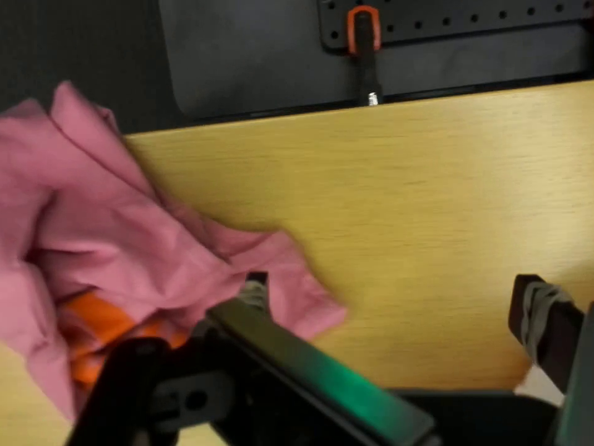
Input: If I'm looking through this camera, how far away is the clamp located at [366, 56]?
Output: 406 millimetres or so.
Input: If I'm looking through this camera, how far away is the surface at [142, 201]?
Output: 285 millimetres or so.
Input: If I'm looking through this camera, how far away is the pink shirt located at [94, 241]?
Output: 273 millimetres or so.
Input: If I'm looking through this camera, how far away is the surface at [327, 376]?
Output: 88 millimetres or so.
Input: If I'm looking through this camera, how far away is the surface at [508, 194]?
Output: 301 millimetres or so.
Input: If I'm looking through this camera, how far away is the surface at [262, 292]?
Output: 136 millimetres or so.
